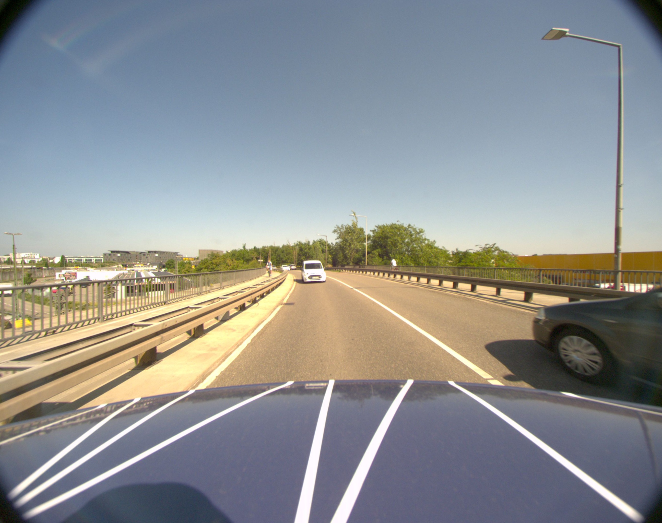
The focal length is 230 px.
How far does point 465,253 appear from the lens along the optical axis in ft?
142

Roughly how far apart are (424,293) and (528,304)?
4629 mm

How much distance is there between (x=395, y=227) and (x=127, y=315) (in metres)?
35.9

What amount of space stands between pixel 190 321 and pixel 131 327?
3130 mm

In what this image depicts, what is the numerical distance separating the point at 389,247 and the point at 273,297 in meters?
27.6

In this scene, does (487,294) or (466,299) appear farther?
(487,294)

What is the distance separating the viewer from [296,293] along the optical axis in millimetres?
13276

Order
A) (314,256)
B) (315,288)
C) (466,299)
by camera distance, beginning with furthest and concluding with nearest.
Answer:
(314,256) > (315,288) > (466,299)

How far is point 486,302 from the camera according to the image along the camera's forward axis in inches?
329

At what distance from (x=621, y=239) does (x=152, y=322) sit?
1443 cm

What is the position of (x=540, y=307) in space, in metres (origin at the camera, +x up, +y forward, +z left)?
(-1.37, 7.39, -6.62)

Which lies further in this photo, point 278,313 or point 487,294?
point 487,294

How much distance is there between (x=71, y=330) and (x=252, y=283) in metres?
12.7

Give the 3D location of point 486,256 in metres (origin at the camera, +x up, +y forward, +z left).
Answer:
(1.23, 39.01, -25.93)

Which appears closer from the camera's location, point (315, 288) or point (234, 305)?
point (234, 305)

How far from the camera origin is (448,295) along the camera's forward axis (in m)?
10.4

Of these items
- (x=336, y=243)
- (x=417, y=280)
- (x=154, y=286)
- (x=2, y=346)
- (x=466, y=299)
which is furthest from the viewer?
(x=336, y=243)

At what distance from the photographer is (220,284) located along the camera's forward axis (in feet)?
40.6

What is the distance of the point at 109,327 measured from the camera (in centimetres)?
567

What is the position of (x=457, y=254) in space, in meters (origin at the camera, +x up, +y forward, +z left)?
(1.69, 43.57, -23.52)

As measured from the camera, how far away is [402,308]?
319 inches

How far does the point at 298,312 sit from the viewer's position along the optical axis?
8025 millimetres

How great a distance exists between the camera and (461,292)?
1094 cm
